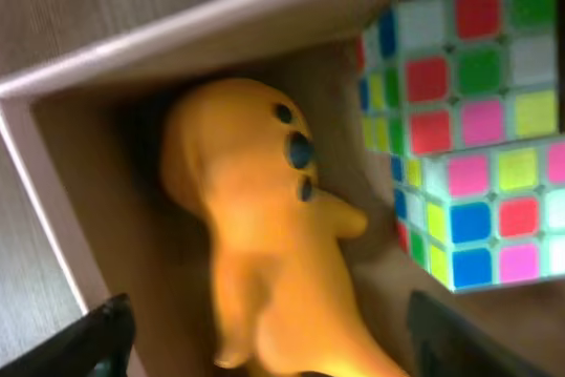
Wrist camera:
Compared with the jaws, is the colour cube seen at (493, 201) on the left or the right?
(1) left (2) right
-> (2) right
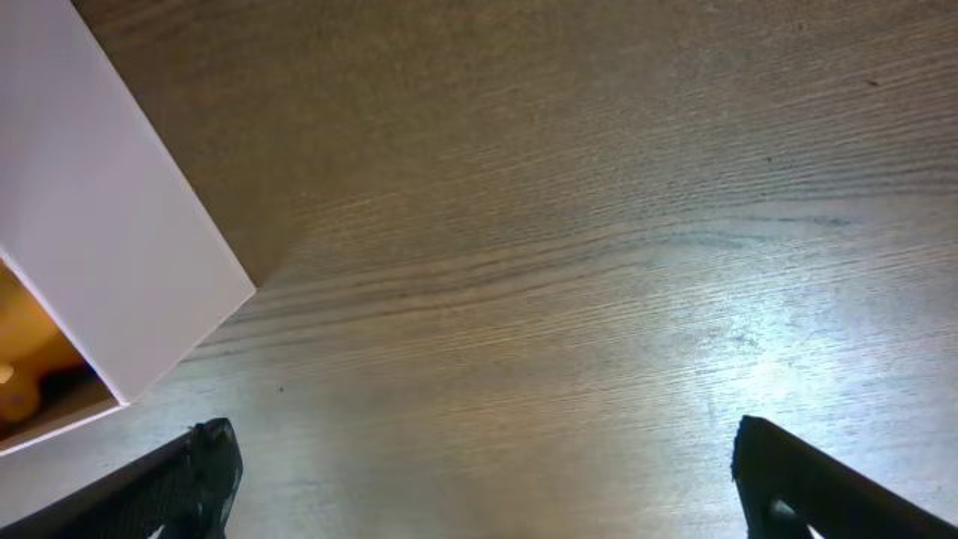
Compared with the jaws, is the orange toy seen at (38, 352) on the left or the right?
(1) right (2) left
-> (2) left
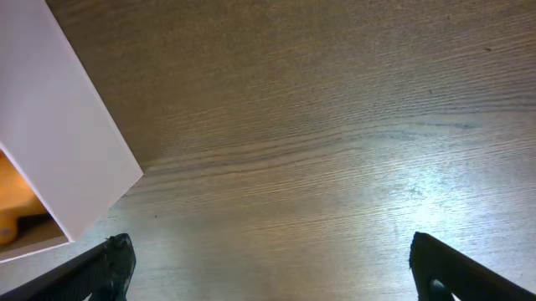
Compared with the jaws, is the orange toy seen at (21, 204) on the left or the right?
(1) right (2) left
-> (2) left
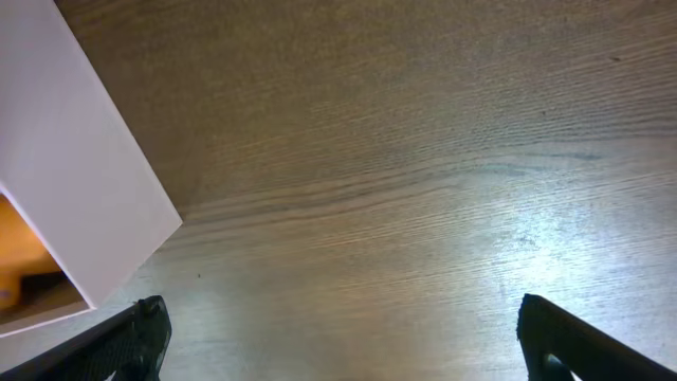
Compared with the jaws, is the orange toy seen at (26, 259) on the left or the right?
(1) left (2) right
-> (1) left
